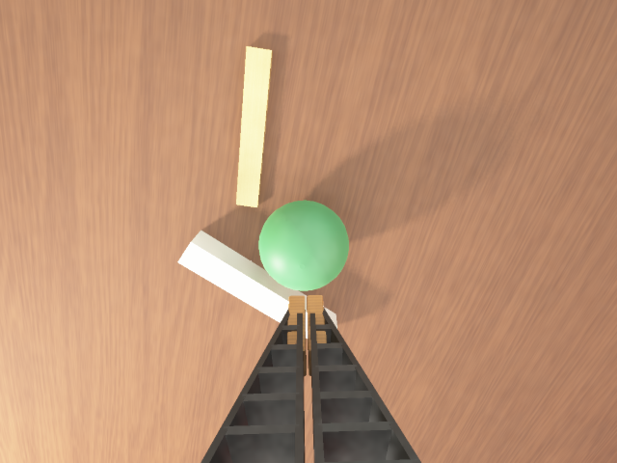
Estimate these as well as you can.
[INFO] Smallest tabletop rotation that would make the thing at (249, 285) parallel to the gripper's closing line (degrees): 37
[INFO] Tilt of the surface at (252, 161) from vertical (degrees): 90
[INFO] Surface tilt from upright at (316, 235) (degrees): 52
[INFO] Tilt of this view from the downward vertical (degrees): 22
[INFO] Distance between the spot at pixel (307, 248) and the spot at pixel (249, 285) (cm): 8.2
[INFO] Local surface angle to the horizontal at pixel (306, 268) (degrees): 6
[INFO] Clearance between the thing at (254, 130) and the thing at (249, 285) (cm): 4.0
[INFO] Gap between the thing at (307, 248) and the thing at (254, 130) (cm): 1.7
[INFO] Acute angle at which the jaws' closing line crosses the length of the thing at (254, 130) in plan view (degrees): 81
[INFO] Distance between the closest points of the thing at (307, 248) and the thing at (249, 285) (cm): 2.0
